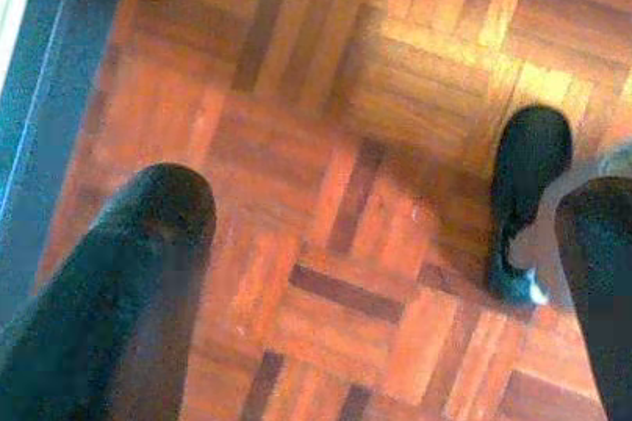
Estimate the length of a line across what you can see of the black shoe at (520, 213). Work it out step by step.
True span ≈ 19.5 cm
Endpoints: (500, 296), (546, 107)
Apparent span = √((546 - 500)² + (296 - 107)²) = 195 px
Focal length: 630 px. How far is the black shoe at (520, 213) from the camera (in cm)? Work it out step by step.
Distance = focal length · true span / apparent span = 630 · 19.5 / 195 = 63.0 cm
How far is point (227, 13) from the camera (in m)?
0.663
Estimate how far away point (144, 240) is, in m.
0.075
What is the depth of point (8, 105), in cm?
60.5
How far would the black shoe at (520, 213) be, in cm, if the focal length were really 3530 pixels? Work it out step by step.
Distance = focal length · true span / apparent span = 3530 · 19.5 / 195 = 353.0 cm
